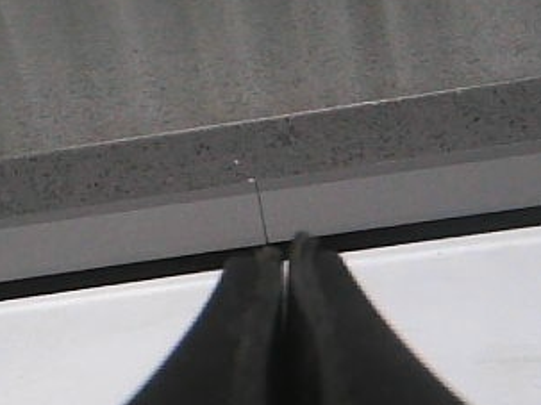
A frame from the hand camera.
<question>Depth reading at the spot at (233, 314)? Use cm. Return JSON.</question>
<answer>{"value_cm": 10.3}</answer>
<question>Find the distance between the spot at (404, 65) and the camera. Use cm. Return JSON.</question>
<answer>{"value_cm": 55.8}</answer>
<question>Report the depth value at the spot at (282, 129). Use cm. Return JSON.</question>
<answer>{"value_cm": 51.5}</answer>
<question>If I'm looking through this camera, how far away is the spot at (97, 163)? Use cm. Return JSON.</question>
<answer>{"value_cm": 53.0}</answer>
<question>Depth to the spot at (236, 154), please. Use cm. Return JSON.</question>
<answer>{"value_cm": 52.4}</answer>
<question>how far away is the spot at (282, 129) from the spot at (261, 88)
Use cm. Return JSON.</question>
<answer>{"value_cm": 6.5}</answer>
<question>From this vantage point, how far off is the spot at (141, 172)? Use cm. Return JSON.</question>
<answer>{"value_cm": 53.2}</answer>
